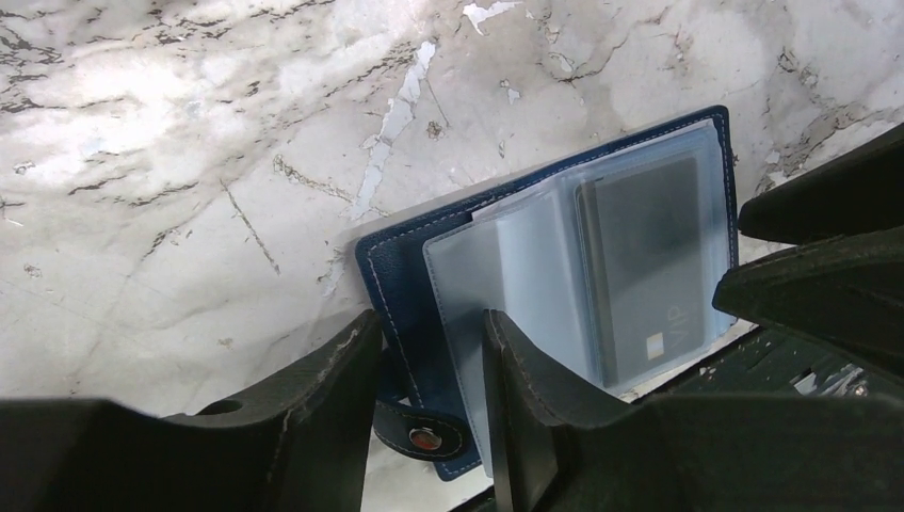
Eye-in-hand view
1. How far ahead, along the approach direction, is the black credit card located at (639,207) from the gripper fingers in centimeters?
Approximately 4.9 cm.
2. Left or right of the claw is the black credit card?
Should be right.
